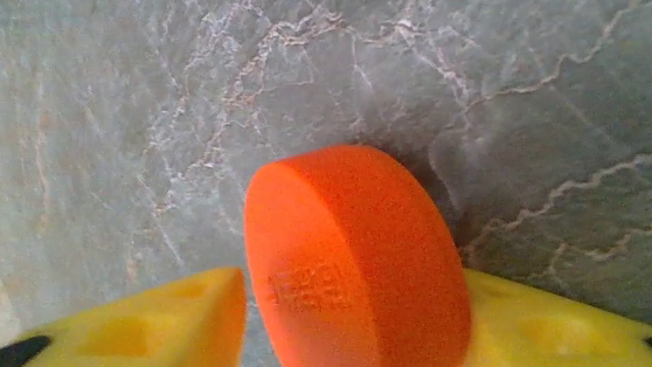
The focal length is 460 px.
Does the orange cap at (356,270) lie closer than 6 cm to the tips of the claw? yes
